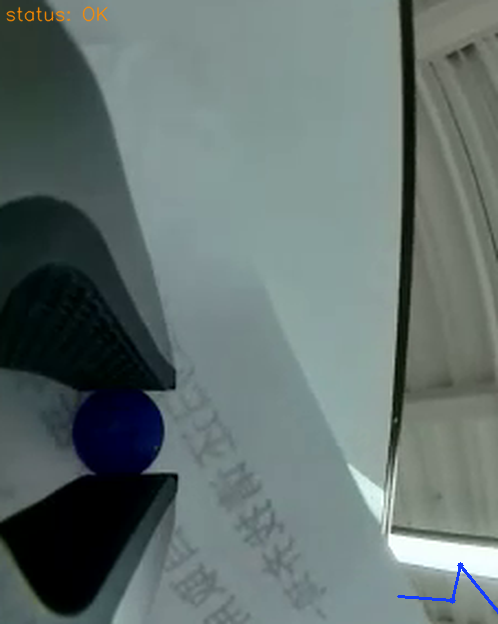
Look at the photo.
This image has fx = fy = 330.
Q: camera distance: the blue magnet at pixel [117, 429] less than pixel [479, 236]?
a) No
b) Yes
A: b
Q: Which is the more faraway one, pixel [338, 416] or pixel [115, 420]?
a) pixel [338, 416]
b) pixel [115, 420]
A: a
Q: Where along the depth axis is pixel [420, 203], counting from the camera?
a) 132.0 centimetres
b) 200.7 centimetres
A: a
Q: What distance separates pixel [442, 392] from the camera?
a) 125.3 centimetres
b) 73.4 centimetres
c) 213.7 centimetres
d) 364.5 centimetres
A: a
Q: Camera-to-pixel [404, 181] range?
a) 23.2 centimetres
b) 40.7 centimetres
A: a
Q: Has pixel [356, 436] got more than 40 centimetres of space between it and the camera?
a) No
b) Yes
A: a
